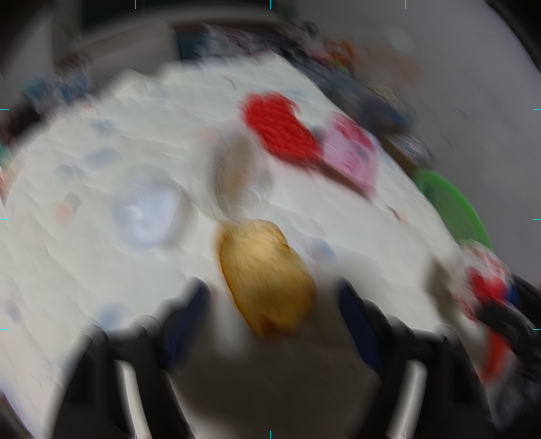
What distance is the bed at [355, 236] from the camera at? 0.163m or so.
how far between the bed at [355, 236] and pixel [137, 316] 0.173m
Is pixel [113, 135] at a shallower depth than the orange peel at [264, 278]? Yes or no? No.
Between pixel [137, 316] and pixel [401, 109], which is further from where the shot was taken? It's pixel [401, 109].
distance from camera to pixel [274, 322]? The depth is 0.096m.
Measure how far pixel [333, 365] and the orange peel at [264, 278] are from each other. Close to 0.074m.
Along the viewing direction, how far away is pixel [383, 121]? Estimated at 0.730m.
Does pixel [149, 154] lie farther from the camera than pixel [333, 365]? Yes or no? Yes.
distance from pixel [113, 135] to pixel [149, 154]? Estimated: 0.091m.
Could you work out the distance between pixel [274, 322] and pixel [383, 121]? Just about 0.966m.
